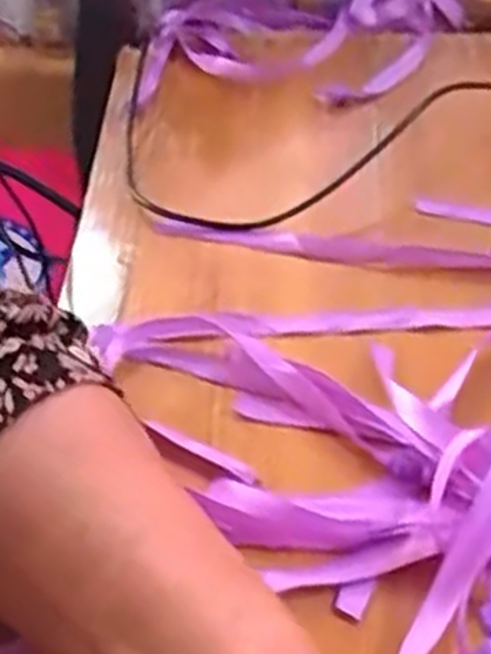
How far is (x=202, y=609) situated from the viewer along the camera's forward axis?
0.22 metres

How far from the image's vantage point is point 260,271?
0.43m

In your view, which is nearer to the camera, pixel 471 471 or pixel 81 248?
pixel 471 471

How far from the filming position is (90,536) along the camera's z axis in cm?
25.4

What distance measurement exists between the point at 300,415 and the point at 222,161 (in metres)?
0.17

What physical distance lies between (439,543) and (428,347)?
9.9 centimetres

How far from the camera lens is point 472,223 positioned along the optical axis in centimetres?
43.2

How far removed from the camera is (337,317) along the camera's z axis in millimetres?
390

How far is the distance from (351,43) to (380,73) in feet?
0.11

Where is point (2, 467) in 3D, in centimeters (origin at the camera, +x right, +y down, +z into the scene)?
(-7.0, 4.0, 27.5)

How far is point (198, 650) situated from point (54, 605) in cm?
5.7

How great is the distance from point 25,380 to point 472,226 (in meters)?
0.23

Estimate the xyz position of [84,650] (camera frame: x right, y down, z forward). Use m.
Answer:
(-0.041, 0.083, 0.247)

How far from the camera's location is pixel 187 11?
0.58 metres

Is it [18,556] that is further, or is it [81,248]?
[81,248]

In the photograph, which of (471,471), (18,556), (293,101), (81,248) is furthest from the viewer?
(293,101)

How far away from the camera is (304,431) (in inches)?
13.90

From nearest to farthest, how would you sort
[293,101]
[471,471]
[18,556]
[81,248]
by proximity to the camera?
[18,556] < [471,471] < [81,248] < [293,101]

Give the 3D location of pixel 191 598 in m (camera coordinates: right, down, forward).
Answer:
(-0.013, 0.065, 0.227)

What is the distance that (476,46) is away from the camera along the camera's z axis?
1.784 ft

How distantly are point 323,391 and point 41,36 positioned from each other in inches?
14.98

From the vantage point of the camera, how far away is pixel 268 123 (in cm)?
49.3
